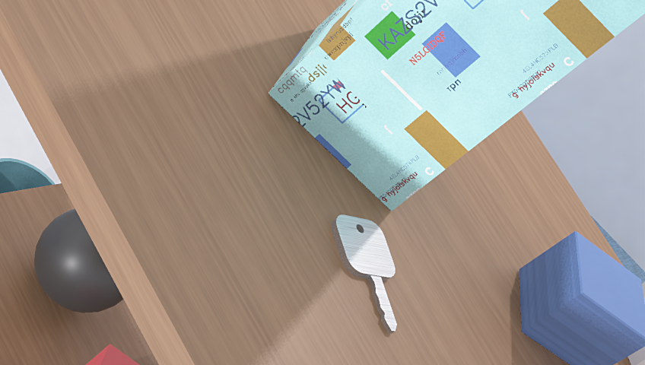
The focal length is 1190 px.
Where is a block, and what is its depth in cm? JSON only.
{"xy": [582, 304], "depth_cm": 48.6}
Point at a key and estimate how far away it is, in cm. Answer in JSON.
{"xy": [366, 259], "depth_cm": 45.2}
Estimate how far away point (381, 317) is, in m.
0.442
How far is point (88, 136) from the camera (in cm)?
39.3
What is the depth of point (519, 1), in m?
0.424
